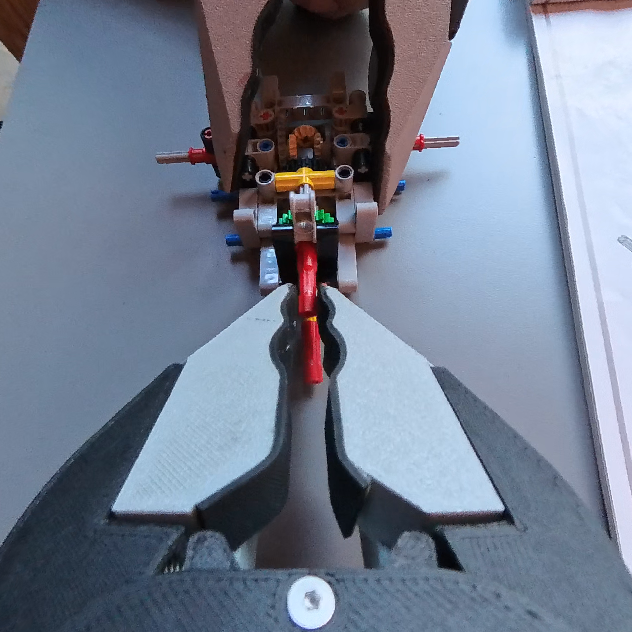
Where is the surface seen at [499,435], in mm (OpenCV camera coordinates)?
(36, 24, 78)

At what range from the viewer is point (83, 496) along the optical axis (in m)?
0.064

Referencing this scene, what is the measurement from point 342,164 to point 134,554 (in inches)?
6.07

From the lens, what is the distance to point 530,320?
0.160 meters

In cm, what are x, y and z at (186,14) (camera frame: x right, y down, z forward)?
(-7.8, -18.0, 24.4)

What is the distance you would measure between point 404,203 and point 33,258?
0.178 m

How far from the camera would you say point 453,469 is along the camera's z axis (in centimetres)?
7.1

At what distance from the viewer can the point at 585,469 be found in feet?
0.458

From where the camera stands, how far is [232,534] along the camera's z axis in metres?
0.067

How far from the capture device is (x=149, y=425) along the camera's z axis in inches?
3.07

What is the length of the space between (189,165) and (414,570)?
0.202 metres

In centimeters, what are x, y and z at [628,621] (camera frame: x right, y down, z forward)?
(4.1, 4.0, 5.1)

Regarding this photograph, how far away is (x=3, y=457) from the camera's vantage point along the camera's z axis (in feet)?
0.516

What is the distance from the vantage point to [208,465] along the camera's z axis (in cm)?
7.1

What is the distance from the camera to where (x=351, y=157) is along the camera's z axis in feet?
0.553
